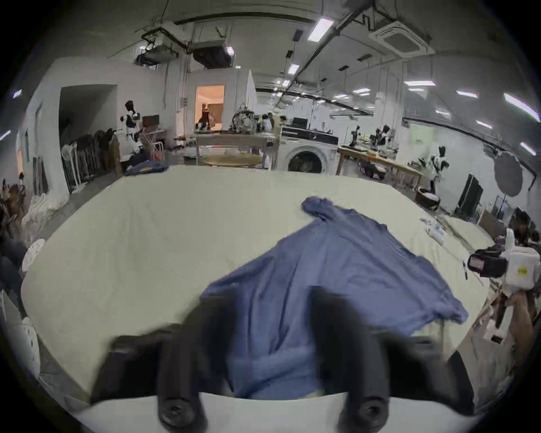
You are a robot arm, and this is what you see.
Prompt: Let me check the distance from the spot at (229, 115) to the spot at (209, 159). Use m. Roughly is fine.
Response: That's roughly 4.76 m.

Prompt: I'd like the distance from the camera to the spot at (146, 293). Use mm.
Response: Estimated at 239 mm.

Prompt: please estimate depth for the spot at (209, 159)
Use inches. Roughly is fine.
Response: Approximately 65 in.

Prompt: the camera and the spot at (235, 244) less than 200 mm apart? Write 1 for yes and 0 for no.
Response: 0

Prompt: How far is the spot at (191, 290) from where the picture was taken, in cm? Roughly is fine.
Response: Looks like 27 cm.

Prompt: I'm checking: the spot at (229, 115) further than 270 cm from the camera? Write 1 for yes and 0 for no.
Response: 1

